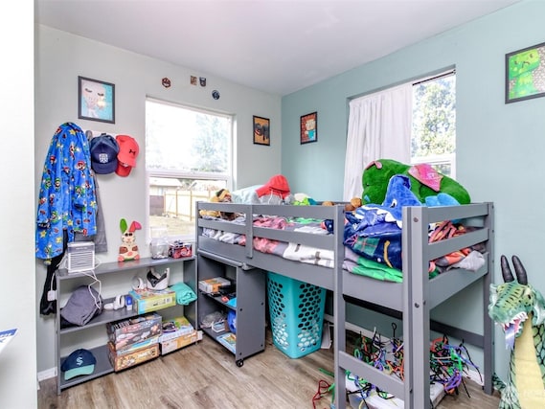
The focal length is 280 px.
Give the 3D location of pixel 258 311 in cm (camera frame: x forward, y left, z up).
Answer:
(203, 10, -78)

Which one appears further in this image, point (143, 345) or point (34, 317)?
point (143, 345)

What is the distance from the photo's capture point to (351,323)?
8.02ft

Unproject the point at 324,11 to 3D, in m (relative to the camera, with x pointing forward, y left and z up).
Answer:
(1.71, -0.32, 1.19)

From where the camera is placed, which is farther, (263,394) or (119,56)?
(119,56)

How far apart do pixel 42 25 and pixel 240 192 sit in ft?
5.63

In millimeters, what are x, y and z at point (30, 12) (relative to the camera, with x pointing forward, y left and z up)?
(1173, 980, 777)

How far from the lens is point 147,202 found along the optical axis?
2390 mm

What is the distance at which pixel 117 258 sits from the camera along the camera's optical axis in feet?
7.27

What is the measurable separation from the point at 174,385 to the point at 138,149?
1.71m

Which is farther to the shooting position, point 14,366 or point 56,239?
point 56,239

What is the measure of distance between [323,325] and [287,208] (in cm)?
132

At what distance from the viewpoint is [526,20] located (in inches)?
60.9

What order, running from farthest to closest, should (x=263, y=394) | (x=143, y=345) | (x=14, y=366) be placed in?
(x=143, y=345)
(x=263, y=394)
(x=14, y=366)

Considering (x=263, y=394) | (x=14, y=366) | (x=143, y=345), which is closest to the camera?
(x=14, y=366)

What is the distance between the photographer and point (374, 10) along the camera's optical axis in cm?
169

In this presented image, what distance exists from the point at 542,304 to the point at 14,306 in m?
2.18

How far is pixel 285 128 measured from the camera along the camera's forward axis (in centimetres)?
317

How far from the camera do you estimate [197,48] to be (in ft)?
7.18

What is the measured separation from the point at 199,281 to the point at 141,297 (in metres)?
0.46

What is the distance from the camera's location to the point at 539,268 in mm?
1534

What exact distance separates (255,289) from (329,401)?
31.7 inches

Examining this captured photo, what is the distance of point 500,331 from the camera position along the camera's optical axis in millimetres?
1671
